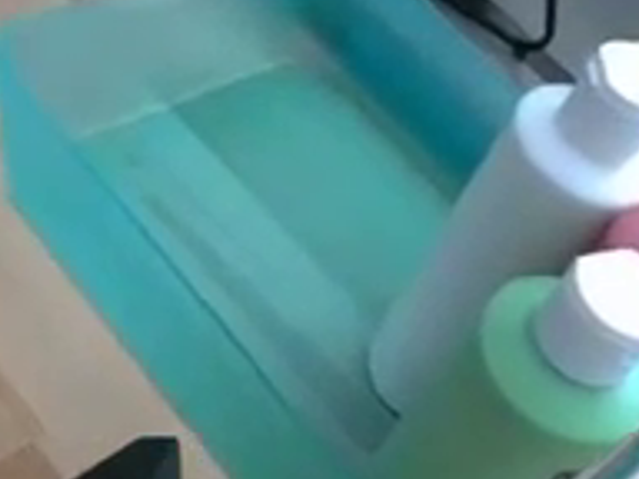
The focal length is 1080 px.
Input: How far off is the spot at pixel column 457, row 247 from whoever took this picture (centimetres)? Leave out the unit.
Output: 35.2
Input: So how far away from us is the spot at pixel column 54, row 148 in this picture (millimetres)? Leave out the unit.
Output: 367
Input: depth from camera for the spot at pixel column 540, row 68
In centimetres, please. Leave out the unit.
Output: 207.0
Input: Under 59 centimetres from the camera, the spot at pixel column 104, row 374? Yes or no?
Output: Yes
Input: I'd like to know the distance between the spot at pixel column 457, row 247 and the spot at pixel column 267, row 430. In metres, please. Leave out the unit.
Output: 0.085
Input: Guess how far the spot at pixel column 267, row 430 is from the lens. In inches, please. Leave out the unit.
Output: 13.1
